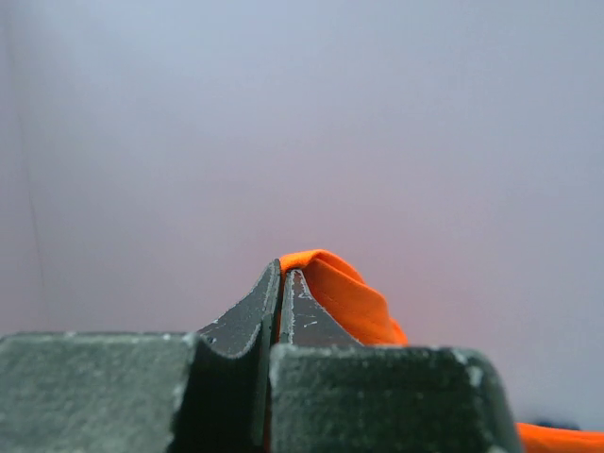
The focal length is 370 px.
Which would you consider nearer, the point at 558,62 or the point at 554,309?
the point at 558,62

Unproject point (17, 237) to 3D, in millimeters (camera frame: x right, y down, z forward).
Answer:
(-386, 12, 498)

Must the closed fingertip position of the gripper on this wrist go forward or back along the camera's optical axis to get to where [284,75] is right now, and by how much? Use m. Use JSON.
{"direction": "forward", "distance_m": 0.360}

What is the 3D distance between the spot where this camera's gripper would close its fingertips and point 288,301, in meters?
0.05

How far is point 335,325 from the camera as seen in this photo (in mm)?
88

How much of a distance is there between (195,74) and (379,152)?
28.5 cm

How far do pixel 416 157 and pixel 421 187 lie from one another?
0.05 m

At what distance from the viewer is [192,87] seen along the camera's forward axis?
50.7 cm

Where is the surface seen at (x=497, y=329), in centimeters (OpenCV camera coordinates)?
(37.4, 19.1, 69.5)

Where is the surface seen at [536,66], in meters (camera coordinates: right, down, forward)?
(0.334, -0.230, 0.517)

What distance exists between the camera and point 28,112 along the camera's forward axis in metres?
0.50

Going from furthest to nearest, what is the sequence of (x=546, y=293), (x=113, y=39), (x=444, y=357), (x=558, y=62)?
1. (x=546, y=293)
2. (x=558, y=62)
3. (x=113, y=39)
4. (x=444, y=357)

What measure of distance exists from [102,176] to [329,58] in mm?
367

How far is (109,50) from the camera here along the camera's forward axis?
0.48 meters

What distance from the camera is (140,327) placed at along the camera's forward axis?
0.62 m

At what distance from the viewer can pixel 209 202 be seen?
563 mm

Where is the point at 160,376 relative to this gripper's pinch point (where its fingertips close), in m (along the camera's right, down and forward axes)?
(-0.006, -0.005, -0.118)

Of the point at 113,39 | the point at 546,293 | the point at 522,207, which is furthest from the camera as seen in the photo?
the point at 546,293

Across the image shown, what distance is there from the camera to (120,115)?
512mm

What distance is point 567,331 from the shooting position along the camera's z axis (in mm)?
710

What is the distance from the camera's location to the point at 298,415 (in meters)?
0.03

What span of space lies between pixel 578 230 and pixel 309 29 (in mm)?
557

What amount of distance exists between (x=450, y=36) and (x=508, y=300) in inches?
18.38

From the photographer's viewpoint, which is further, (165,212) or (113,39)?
(165,212)

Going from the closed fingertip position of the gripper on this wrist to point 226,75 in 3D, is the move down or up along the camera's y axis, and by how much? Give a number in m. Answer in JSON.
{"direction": "up", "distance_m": 0.227}

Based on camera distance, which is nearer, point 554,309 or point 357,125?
point 357,125

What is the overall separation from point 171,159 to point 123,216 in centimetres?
11.8
